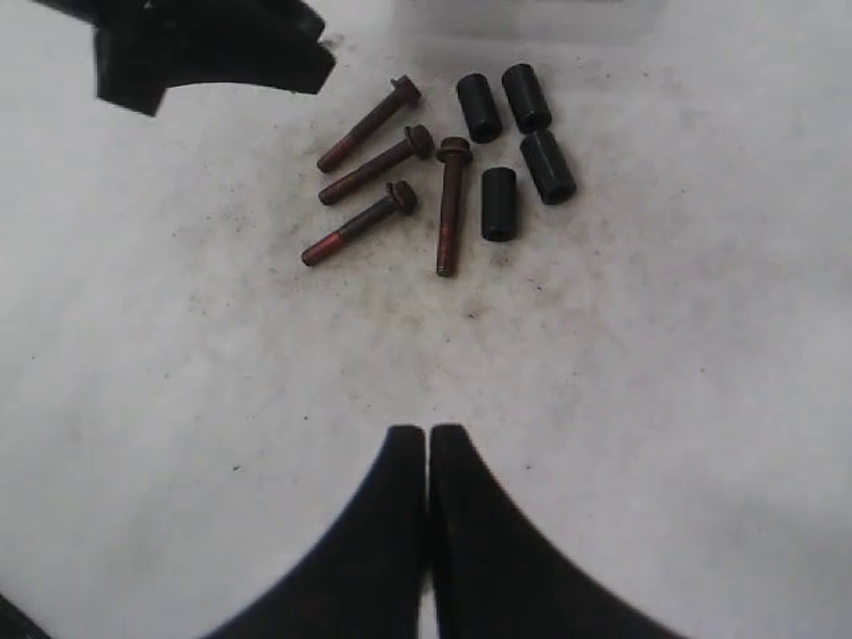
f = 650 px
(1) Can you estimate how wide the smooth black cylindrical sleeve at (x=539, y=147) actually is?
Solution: Somewhere near 1.7 cm.
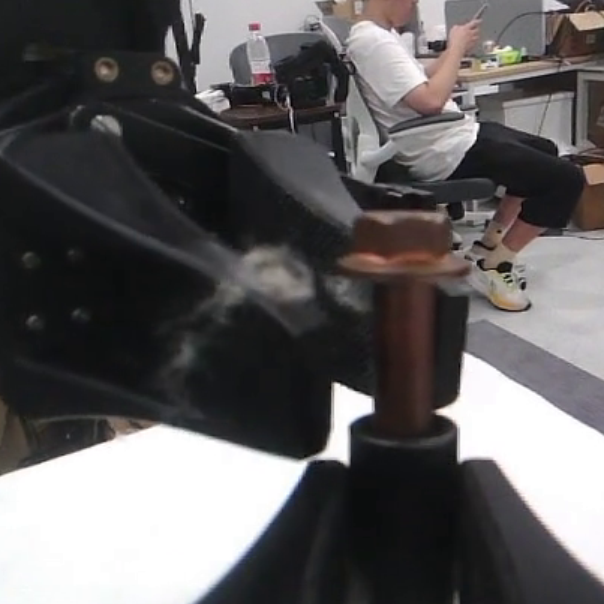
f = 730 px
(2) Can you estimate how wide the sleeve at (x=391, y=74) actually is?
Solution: Somewhere near 16.4 cm.
